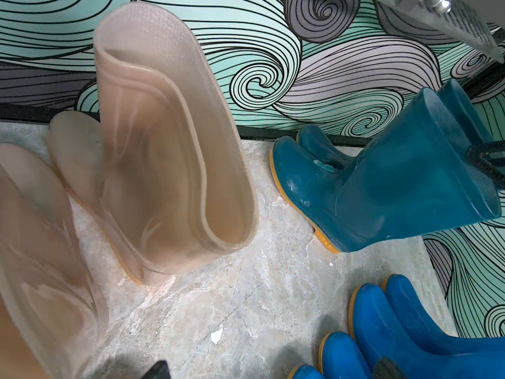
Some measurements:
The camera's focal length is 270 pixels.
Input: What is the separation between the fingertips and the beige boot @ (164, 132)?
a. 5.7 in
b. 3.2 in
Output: a
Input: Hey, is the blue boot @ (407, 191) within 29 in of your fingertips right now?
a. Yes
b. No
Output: a
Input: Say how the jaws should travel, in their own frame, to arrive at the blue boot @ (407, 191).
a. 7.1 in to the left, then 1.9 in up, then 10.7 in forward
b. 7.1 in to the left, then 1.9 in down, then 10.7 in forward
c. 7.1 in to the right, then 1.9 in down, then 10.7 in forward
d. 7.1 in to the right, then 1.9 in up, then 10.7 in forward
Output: c
